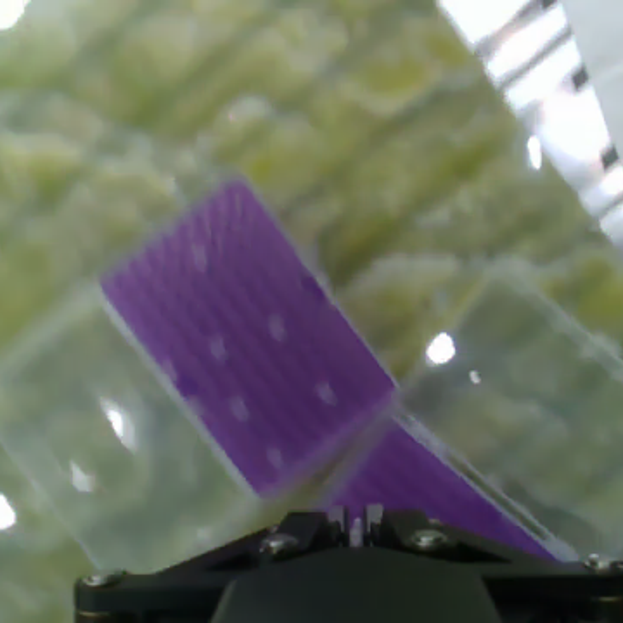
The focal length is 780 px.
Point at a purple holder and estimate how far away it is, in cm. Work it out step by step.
Position in the image: (243, 329)
Edges: (168, 230), (335, 449)
Apparent size = sqrt((335 - 168)^2 + (449 - 230)^2) = 275 px
Real size: about 12.3 cm
Distance = focal length * real size / apparent size = 780 * 12.3 / 275 = 34.9 cm
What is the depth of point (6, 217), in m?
0.393
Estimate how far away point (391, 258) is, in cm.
39.2
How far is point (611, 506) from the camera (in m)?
0.395
